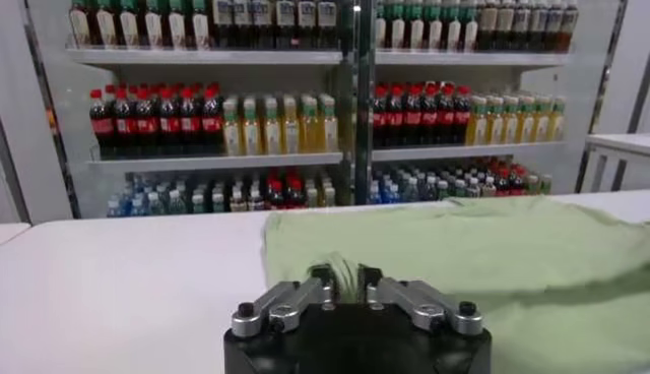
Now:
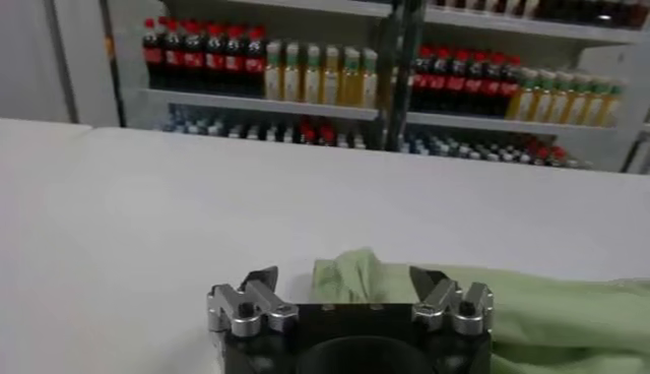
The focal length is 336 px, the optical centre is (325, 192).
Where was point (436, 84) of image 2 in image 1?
[395, 121]
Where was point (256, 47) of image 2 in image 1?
[212, 105]
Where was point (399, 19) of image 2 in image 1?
[351, 64]
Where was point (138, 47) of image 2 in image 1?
[85, 119]
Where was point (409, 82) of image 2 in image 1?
[369, 122]
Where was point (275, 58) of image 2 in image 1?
[233, 114]
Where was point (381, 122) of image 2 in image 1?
[347, 163]
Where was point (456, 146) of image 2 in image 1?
[423, 177]
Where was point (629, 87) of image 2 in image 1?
[568, 104]
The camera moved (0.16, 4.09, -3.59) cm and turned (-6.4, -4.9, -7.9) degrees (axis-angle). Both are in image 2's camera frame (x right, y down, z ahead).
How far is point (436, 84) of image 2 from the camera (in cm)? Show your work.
Same point in image 1: (395, 121)
Lens distortion: small
With the camera's turn undone = (395, 121) rotated by (6.4, 4.9, 7.9) degrees = (440, 92)
Shift in y = 92 - 84 = 8 px, too small to triangulate
Estimated depth ≈ 127.1 cm
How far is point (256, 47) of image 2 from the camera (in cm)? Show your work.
Same point in image 1: (212, 105)
Lens distortion: small
With the camera's turn undone = (212, 105) rotated by (6.4, 4.9, 7.9) degrees = (255, 53)
Shift in y = 53 - 47 = 6 px, too small to triangulate
Estimated depth ≈ 119.7 cm
